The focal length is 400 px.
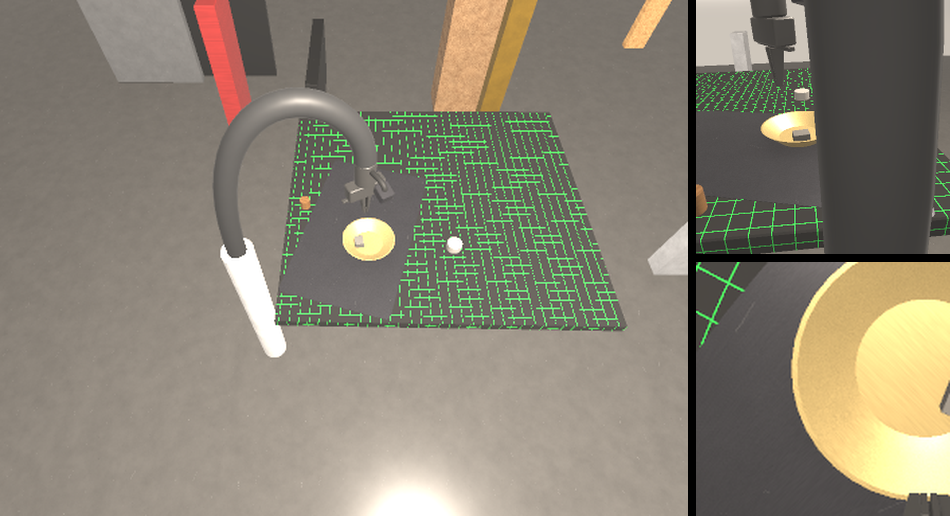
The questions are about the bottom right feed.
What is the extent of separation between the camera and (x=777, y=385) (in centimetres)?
24.0

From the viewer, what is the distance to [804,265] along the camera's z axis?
0.22 meters

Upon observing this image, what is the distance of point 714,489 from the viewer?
0.867 ft

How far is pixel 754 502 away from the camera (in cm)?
26.0
